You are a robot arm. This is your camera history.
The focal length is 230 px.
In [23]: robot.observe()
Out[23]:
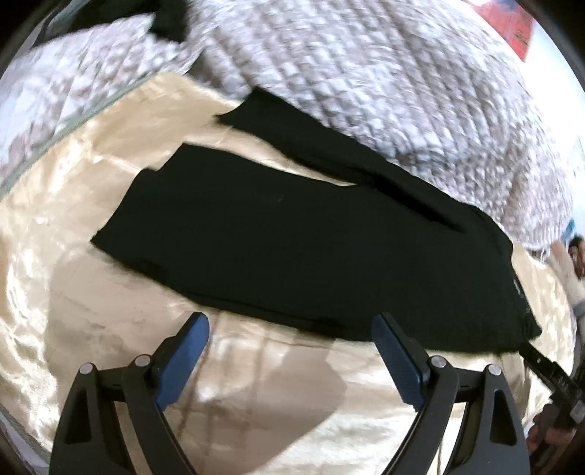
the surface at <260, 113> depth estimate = 29.2 centimeters
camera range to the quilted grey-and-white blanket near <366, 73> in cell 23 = 29.8 centimeters
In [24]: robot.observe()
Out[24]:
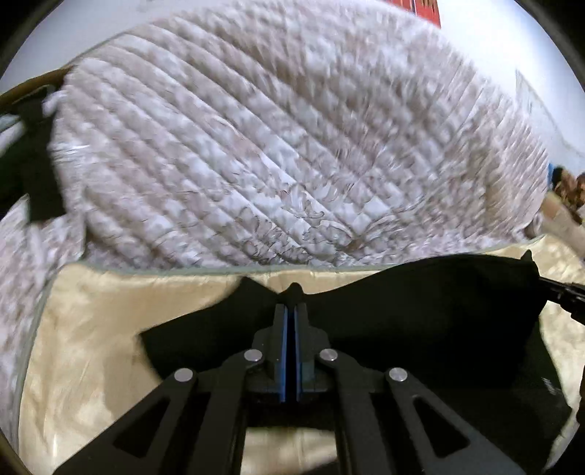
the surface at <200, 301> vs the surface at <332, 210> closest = The surface at <200, 301>
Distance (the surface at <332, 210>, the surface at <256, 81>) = 22.1 centimeters
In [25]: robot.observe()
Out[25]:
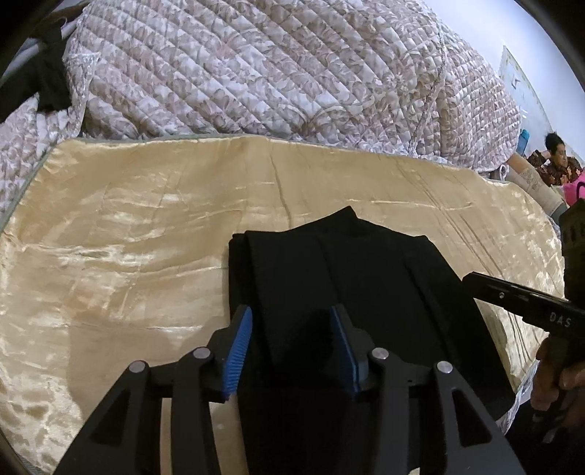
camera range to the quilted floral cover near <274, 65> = 30.7 centimeters
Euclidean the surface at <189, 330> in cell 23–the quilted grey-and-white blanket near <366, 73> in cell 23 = 45.4 centimeters
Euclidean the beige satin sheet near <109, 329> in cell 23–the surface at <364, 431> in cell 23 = 15.1 centimeters
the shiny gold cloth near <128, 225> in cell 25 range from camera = 18.8 centimeters
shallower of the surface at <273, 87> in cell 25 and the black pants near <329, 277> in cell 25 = The black pants near <329, 277> in cell 25
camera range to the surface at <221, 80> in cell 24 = 23.6 centimeters
